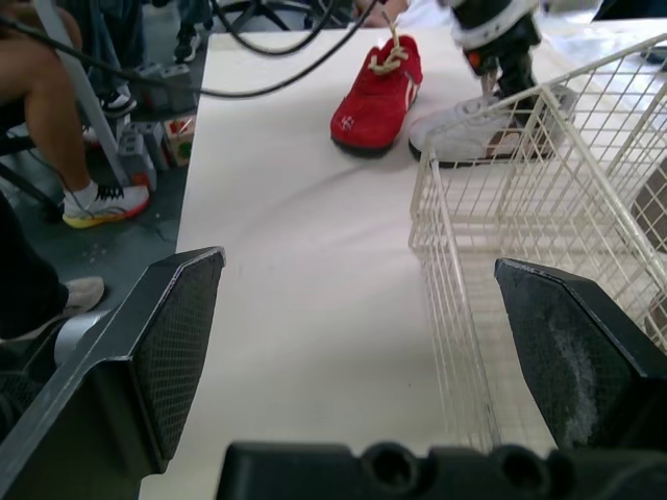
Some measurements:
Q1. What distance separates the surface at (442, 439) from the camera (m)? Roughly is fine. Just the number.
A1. 0.23

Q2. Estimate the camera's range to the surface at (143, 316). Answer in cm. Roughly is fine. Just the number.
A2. 7

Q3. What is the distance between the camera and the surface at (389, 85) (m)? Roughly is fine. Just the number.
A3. 0.41

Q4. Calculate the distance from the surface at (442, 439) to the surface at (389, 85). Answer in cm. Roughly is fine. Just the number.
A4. 33

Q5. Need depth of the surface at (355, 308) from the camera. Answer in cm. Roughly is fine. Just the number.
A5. 29

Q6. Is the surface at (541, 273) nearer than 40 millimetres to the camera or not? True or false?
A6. false

